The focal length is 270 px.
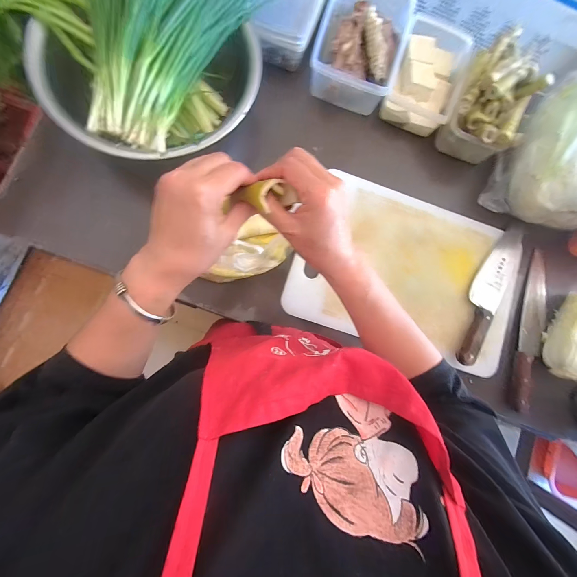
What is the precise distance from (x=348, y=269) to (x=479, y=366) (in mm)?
411

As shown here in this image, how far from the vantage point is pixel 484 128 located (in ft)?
1.556

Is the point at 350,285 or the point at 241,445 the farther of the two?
the point at 350,285

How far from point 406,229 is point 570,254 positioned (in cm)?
34.3

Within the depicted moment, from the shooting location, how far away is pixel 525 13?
3.394ft

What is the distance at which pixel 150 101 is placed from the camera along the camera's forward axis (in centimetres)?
41.5

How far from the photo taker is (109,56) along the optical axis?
389mm

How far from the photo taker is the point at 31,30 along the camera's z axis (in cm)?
40.6

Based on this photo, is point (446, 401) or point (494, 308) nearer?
point (446, 401)

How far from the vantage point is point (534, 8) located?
1.012 metres

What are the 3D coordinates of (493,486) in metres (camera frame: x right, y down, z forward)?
(0.145, 0.140, 0.192)

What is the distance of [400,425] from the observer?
0.212m

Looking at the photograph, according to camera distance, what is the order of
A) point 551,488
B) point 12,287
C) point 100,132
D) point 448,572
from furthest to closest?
point 12,287 → point 551,488 → point 100,132 → point 448,572

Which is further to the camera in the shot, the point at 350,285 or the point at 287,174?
the point at 350,285

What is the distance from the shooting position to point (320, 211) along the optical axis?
0.754 ft

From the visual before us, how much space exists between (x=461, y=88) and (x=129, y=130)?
0.579 m

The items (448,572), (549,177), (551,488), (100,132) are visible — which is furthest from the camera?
(551,488)

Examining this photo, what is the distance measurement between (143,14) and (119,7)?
43mm

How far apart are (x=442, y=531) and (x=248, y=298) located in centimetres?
65.3

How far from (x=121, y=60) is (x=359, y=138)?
1.445 feet

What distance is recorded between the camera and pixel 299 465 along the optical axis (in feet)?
0.614

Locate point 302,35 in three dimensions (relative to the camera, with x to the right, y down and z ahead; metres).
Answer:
(0.025, -0.456, 0.489)

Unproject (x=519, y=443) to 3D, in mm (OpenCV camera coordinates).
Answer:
(609, 408, 716)
